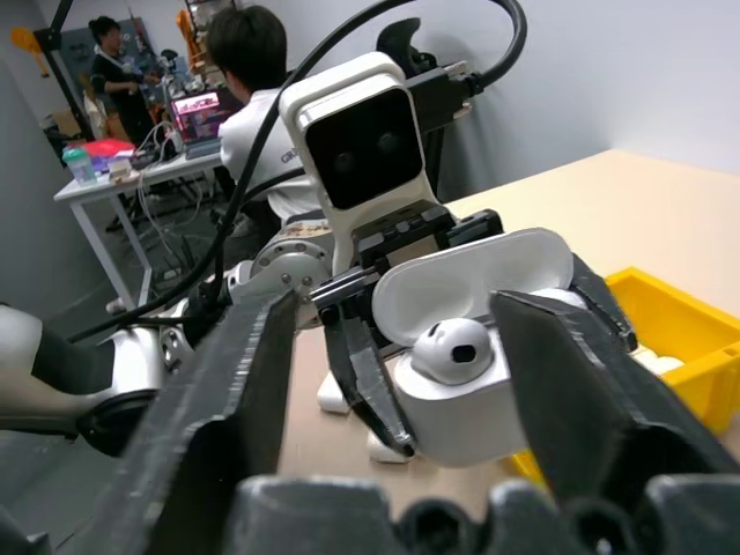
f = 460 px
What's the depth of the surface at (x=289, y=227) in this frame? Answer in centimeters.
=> 30.1 centimeters.
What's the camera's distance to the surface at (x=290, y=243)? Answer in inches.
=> 10.6 inches.
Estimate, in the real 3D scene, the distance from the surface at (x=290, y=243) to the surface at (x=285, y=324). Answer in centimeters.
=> 18.6 centimeters.
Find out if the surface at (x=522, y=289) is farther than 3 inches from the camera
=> Yep.
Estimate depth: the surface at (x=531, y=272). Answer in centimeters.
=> 12.2 centimeters.
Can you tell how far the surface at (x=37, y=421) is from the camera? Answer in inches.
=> 10.6 inches.
